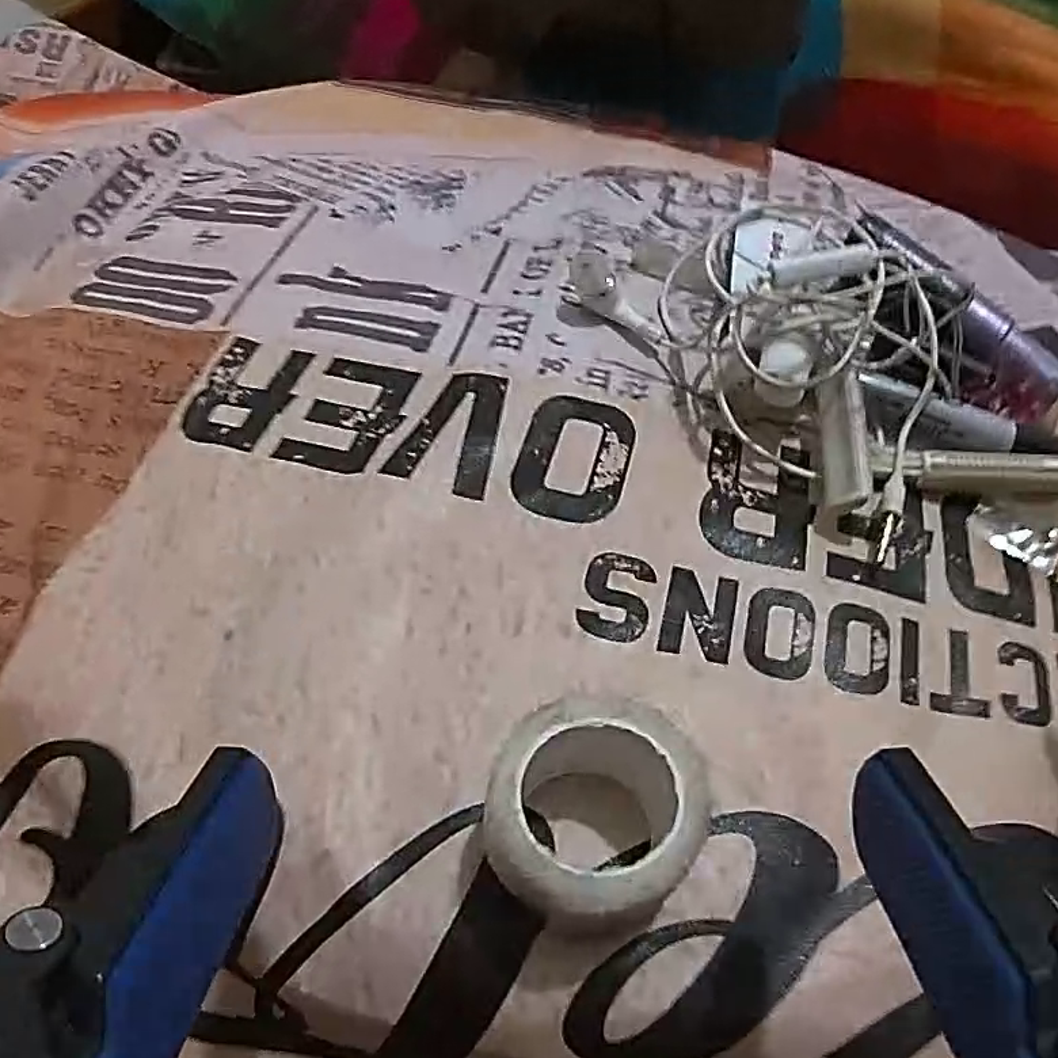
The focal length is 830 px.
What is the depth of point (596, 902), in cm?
12.3
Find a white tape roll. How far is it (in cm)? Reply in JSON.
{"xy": [625, 743], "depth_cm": 14.2}
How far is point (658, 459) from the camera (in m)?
0.208
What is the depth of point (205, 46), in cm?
50.6
